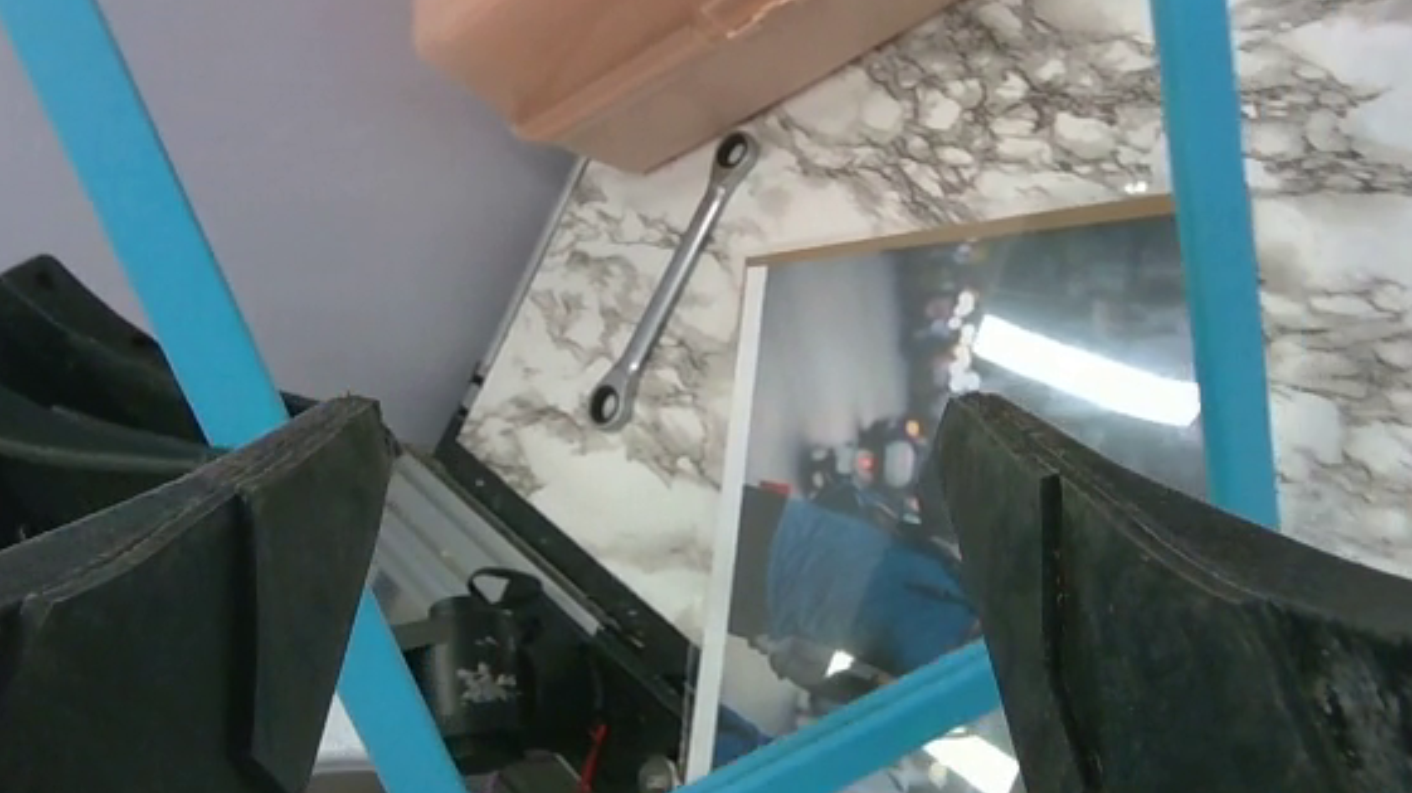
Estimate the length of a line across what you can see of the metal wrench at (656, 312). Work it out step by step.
Real span ≈ 23.1 cm
Opposite edges: (599, 427), (746, 134)
Span in pixels = √((746 − 599)² + (427 − 134)²) = 328 px
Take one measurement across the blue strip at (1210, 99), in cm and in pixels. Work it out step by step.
Real span ≈ 2.2 cm
Opposite edges: (1164, 105), (1236, 96)
Span in pixels = √((1236 − 1164)² + (105 − 96)²) = 73 px
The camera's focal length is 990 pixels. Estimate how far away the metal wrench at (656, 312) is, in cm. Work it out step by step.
Depth = focal length × real span / span in pixels = 990 × 23.1 / 328 = 69.7 cm
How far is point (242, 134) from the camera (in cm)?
67.6
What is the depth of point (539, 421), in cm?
74.8
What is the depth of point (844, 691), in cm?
52.8
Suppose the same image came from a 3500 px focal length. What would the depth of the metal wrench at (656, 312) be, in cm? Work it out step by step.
Depth = focal length × real span / span in pixels = 3500 × 23.1 / 328 = 246.5 cm
